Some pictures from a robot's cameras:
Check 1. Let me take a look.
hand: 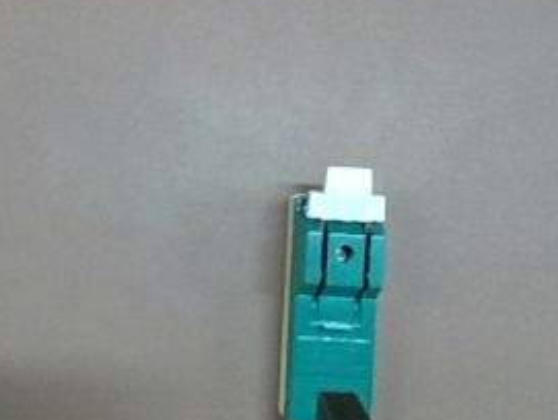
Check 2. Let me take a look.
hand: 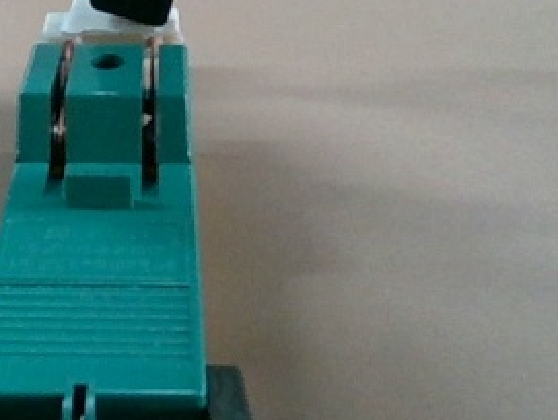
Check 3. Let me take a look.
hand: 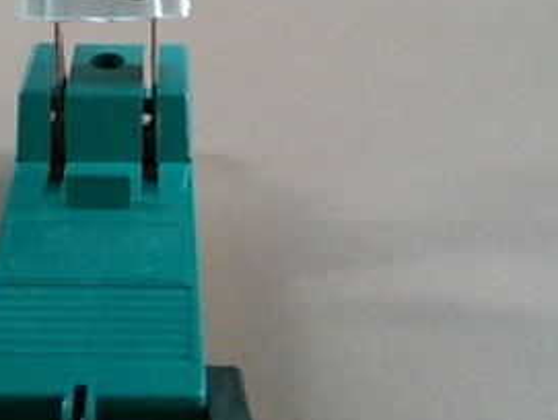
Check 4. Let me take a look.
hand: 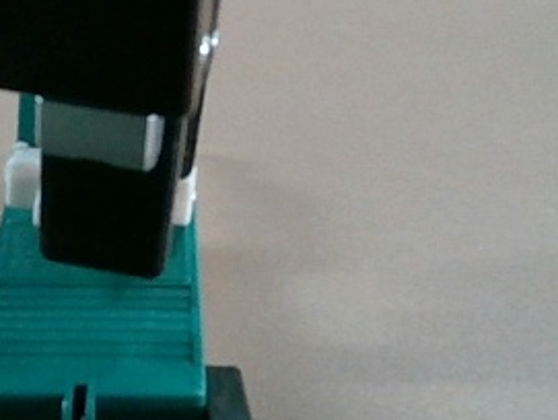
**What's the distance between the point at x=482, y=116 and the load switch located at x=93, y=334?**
approximately 7.1 in

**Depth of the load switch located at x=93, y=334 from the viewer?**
approximately 5.7 in

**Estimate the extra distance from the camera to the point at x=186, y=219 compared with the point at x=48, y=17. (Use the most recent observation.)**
approximately 3.0 in

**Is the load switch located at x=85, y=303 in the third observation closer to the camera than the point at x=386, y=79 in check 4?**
yes

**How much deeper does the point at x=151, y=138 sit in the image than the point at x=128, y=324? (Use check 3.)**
approximately 1.6 in

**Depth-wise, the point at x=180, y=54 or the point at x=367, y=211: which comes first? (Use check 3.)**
the point at x=180, y=54

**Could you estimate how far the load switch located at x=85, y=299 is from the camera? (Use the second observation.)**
approximately 5.9 in

